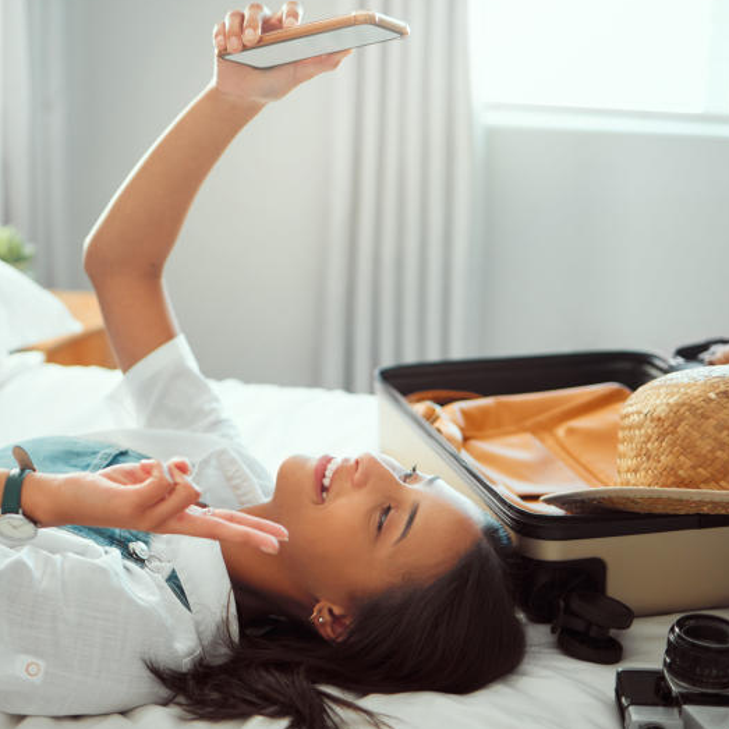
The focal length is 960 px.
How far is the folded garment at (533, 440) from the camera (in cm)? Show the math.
Endpoints: (409, 403), (631, 393)
Physical span ≈ 31.0 cm
Span in the image = √((631 − 409)² + (403 − 393)²) = 222 px
Depth = focal length × physical span / span in the image = 960 × 31.0 / 222 = 134.1 cm
